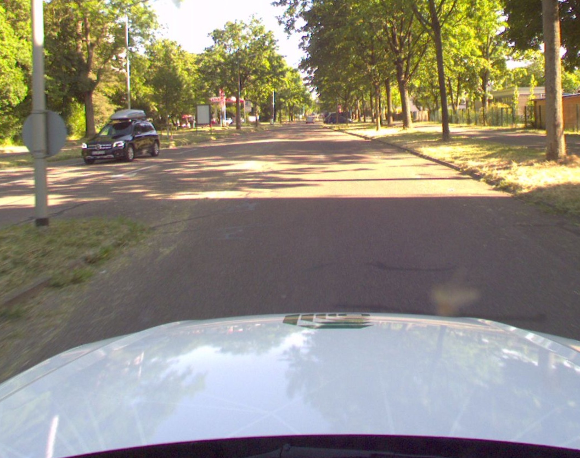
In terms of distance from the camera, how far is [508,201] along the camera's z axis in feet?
29.3

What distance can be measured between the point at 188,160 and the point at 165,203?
1015 centimetres

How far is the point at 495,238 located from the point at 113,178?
1096 cm

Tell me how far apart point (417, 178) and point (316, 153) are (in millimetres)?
9096

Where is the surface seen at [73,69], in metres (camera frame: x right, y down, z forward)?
(-15.64, -11.37, 38.05)

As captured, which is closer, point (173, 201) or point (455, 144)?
point (173, 201)

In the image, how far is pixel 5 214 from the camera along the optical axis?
31.0ft

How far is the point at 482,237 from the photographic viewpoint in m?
6.47

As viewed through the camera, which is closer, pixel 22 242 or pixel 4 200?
pixel 22 242

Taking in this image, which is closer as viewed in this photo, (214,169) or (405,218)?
(405,218)

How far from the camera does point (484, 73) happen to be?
4673 centimetres

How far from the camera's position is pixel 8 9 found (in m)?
33.1

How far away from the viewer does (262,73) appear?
61402mm

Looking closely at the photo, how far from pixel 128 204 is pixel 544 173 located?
8.09 metres

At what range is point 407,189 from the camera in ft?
34.5

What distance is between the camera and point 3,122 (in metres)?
33.3

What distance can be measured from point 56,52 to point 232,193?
32.1 metres

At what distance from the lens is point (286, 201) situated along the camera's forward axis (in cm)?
943

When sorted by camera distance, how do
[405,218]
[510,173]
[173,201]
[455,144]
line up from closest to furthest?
[405,218] < [173,201] < [510,173] < [455,144]

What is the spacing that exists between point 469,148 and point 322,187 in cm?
945

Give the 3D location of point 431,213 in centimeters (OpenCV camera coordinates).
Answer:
(214, -23, 801)

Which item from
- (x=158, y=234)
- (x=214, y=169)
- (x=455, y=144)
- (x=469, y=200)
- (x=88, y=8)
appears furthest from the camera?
(x=88, y=8)

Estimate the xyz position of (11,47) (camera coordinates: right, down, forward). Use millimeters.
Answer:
(-16418, -10512, 30840)
